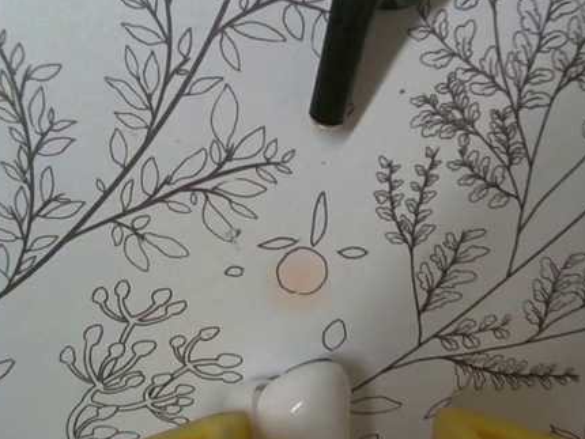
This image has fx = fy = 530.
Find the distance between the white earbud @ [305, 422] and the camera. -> Somewhere near 0.09m.
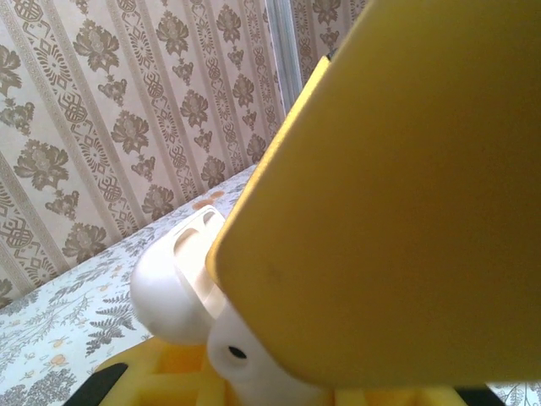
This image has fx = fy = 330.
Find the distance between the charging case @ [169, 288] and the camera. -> Somewhere near 0.05m.
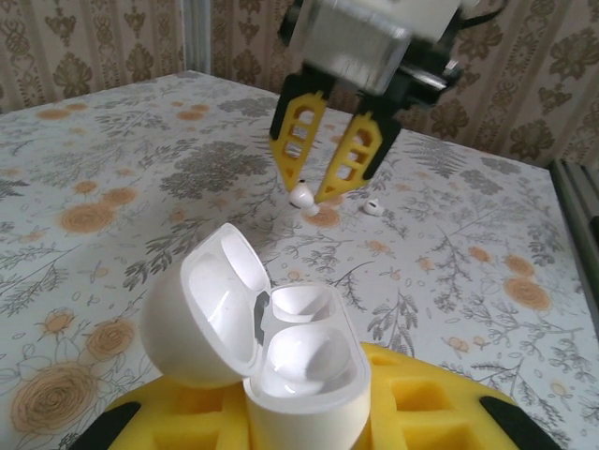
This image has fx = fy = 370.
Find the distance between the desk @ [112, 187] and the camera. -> Somewhere near 0.37m.
